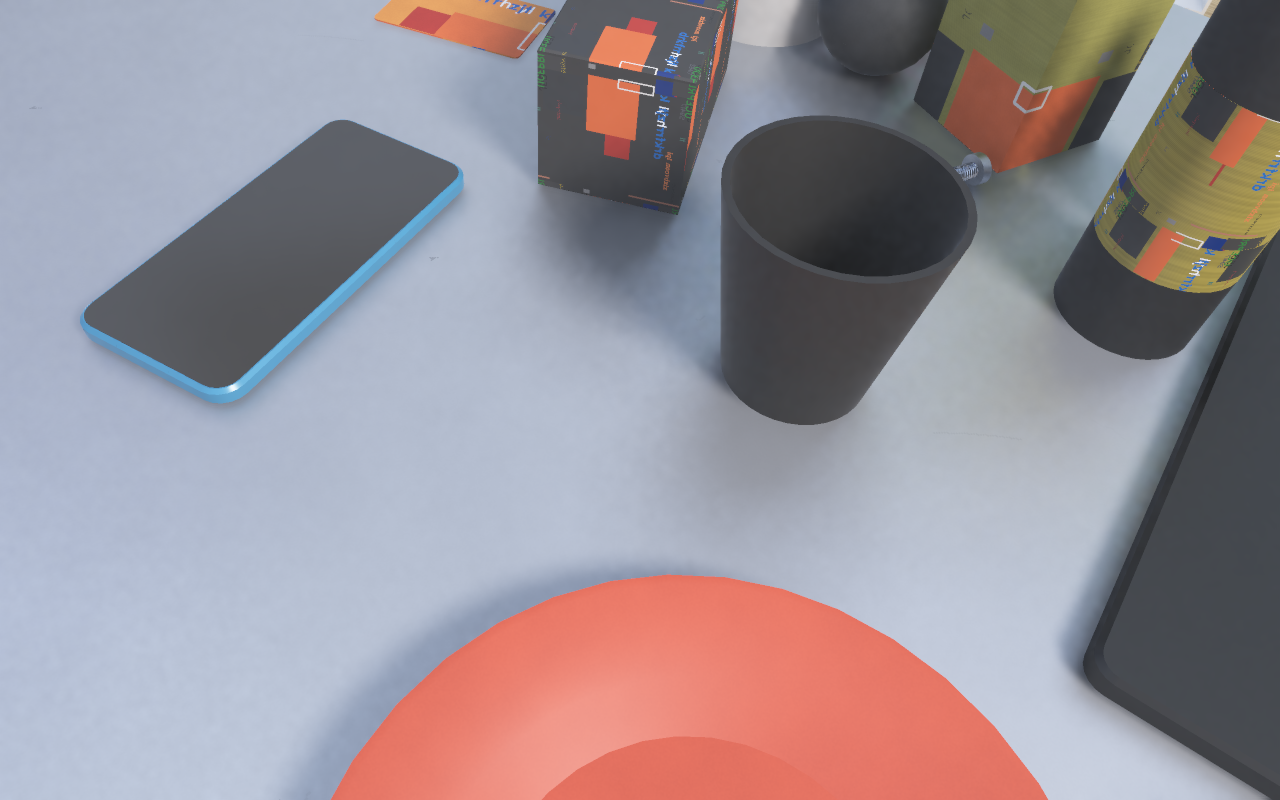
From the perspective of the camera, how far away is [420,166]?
42.6cm

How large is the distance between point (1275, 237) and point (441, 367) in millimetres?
383

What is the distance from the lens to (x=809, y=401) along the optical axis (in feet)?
1.14

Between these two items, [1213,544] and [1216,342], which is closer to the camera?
[1213,544]

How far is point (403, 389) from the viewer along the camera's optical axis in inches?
14.05

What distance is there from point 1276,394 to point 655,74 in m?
0.28

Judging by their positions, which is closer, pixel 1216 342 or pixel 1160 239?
pixel 1160 239

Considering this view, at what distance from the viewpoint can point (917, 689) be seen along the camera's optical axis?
0.28 metres

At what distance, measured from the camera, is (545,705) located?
0.28m

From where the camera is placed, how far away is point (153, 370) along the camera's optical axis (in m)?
0.35

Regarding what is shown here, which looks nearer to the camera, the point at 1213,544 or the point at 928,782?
the point at 928,782

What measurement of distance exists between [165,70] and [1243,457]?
1.677ft

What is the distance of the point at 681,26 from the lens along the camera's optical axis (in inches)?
15.83

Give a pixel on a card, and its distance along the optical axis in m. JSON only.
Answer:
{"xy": [472, 22], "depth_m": 0.517}

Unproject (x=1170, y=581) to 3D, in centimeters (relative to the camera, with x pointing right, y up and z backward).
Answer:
(17.8, -6.1, -31.7)

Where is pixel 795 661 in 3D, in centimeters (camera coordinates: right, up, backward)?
(4.7, -7.9, -28.6)

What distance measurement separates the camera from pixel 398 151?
0.43 meters

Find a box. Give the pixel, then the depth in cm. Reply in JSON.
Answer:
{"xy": [630, 96], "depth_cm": 39.0}

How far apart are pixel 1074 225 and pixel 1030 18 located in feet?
0.32
